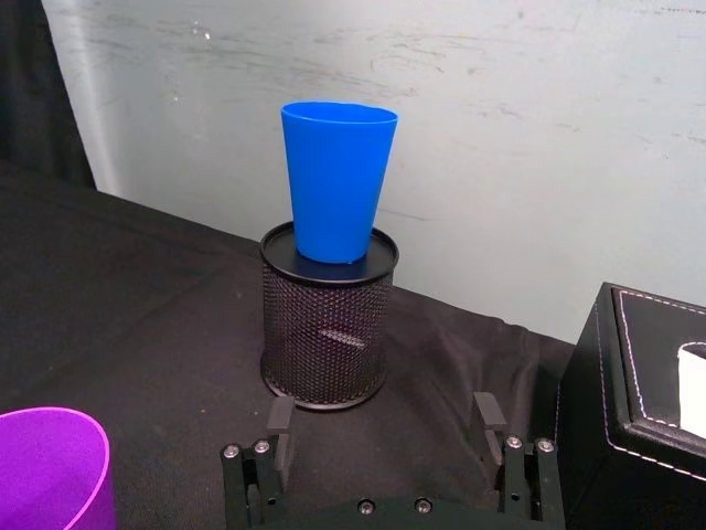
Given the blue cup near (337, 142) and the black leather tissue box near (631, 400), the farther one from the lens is the blue cup.
